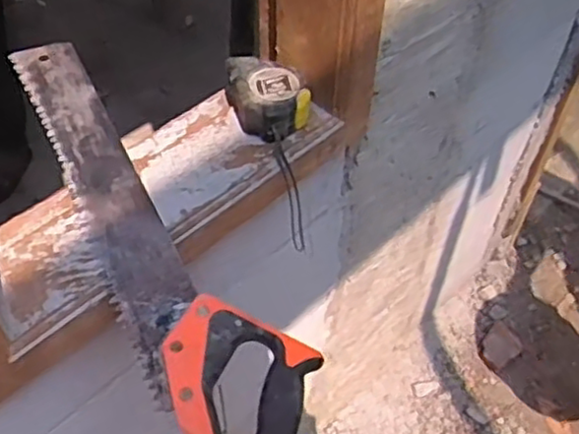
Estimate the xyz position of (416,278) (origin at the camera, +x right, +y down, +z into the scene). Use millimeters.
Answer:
(245, 118, 1334)

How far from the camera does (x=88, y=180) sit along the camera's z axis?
0.671 meters

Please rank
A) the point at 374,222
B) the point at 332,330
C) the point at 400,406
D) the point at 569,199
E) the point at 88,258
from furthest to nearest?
1. the point at 569,199
2. the point at 400,406
3. the point at 332,330
4. the point at 374,222
5. the point at 88,258

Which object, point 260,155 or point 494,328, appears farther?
point 494,328

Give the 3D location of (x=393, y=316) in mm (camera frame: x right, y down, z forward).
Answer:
(209, 200, 1386)

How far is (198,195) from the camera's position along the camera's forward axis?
672 millimetres

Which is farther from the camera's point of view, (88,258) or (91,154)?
(91,154)

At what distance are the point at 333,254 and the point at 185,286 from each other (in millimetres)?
398

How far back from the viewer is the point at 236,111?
74.1cm

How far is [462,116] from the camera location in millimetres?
1026

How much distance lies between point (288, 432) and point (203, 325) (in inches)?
4.40

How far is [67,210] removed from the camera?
2.149ft

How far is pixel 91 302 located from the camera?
60.3 centimetres

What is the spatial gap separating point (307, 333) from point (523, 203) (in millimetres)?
748

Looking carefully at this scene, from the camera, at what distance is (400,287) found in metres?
1.308

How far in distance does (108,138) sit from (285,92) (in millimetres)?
185

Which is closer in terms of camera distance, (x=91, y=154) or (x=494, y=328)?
(x=91, y=154)

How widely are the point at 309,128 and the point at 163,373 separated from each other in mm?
300

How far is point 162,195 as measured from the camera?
0.669 meters

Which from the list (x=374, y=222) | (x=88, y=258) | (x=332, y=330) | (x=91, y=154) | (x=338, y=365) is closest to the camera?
(x=88, y=258)

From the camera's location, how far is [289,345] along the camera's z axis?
22.22 inches

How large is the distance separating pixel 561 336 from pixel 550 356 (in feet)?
0.198

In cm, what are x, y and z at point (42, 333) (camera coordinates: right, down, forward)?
(-20.5, 9.7, 57.9)
